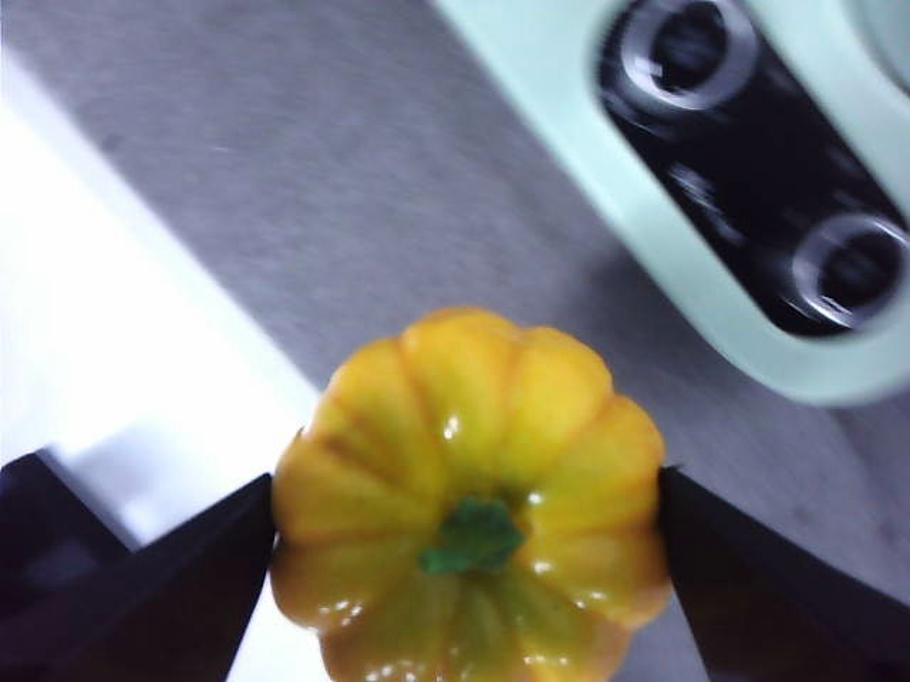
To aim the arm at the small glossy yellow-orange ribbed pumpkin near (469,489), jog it 0.000 m left and 0.012 m up.
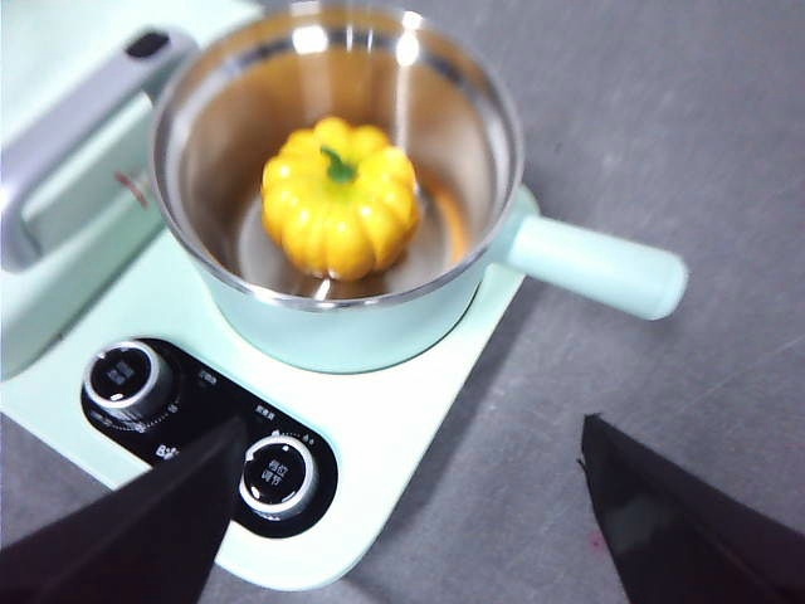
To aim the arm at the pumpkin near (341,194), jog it 0.034 m left and 0.021 m up.
